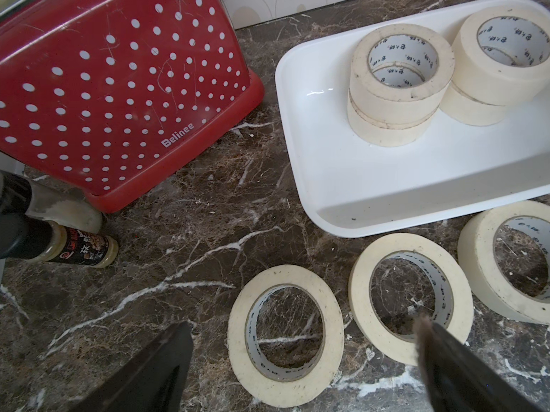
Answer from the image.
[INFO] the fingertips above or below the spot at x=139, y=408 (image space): above
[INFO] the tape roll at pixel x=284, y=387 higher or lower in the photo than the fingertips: lower
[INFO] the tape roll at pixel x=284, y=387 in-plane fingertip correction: 19 mm to the left, then 153 mm down
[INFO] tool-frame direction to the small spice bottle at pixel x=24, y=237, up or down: down
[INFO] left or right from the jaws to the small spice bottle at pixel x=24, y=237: left
